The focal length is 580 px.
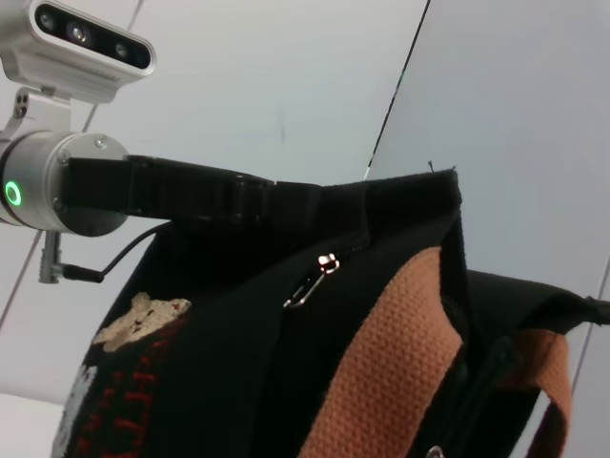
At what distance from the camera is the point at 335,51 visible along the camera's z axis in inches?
30.74

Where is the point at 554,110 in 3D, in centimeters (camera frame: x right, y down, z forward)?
(27.3, -13.5, 65.5)

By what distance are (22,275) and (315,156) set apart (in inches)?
15.08

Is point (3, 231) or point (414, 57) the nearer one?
point (3, 231)

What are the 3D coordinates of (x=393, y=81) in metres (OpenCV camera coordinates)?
(0.119, -0.216, 0.842)

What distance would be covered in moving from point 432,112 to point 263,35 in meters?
0.247

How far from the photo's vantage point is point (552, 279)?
0.586m

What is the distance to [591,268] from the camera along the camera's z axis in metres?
0.564

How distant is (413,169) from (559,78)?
203 millimetres

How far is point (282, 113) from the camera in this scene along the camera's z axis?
2.450 ft

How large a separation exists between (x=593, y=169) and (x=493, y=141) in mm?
129

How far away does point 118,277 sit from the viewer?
2.142ft

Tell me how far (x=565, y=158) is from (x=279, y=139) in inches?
13.39

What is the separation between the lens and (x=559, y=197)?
61.2 cm

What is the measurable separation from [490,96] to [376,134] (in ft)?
0.564

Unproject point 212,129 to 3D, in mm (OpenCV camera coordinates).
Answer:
(-119, -121, 695)

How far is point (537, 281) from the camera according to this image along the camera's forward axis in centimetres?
59.7

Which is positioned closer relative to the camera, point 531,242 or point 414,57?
point 531,242

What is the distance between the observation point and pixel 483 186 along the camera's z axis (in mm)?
683

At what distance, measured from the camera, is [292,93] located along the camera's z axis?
752 millimetres
